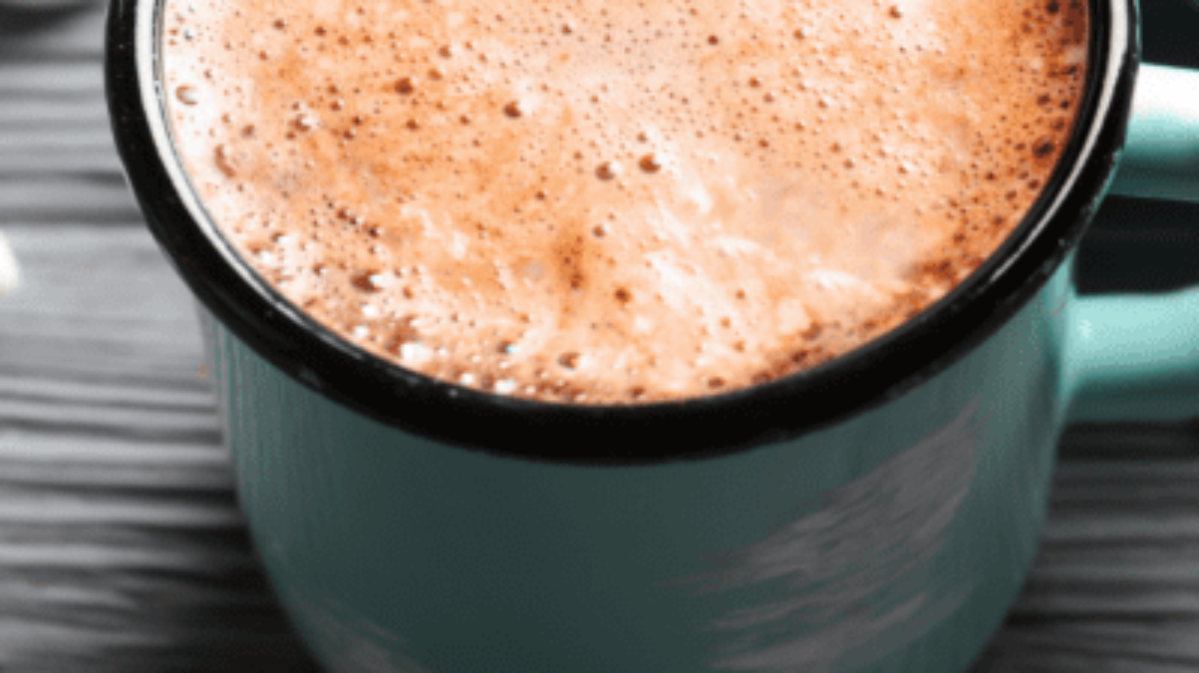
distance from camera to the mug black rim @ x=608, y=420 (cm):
22.1
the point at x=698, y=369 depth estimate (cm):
23.7
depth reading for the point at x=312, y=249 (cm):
24.2
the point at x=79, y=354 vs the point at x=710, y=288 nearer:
point at x=710, y=288
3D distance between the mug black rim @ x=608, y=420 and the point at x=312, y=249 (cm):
3.5
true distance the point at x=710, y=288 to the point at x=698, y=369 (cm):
0.8
